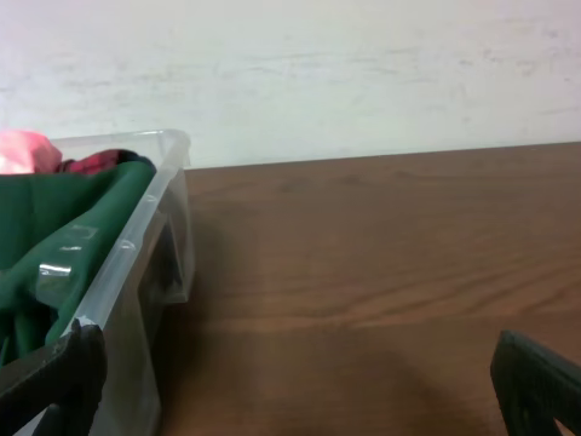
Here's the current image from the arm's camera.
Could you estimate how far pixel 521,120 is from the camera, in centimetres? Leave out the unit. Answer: 60.2
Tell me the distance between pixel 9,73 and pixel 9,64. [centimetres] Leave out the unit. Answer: 1.2
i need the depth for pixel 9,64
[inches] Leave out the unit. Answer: 21.5
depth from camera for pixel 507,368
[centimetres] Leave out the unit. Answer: 8.9
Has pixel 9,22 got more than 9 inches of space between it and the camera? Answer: yes
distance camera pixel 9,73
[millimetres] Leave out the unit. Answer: 554
